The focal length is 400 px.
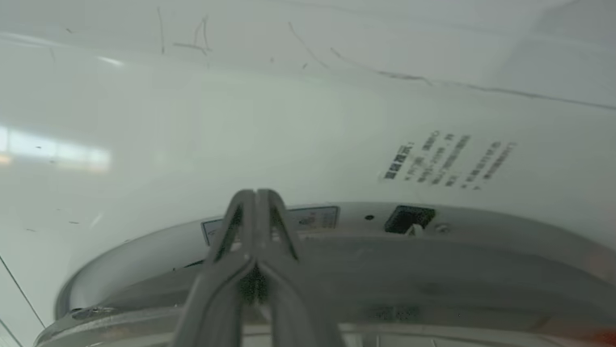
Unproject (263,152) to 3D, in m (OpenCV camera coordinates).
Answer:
(-0.021, -0.010, 0.180)

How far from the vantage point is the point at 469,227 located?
0.739ft

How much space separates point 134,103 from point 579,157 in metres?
0.199

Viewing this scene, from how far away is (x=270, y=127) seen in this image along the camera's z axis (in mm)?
171

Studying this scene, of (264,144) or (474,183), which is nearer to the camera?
(264,144)

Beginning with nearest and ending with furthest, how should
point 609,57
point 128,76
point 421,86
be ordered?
point 128,76, point 421,86, point 609,57

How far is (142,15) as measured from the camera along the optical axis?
16.1cm

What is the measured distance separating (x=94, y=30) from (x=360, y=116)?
114 millimetres

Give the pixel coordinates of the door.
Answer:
(359, 281)

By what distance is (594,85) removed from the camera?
0.624ft

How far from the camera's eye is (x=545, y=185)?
20.8cm

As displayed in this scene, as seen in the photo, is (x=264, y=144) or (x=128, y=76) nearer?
(x=128, y=76)

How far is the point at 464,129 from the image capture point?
18.0cm

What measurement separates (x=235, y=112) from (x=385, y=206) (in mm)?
93

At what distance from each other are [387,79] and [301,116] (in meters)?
0.038

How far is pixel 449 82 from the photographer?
17.6 cm

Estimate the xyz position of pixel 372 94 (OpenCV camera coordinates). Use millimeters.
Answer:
(25, -32, 166)

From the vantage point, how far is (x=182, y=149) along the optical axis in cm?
17.6
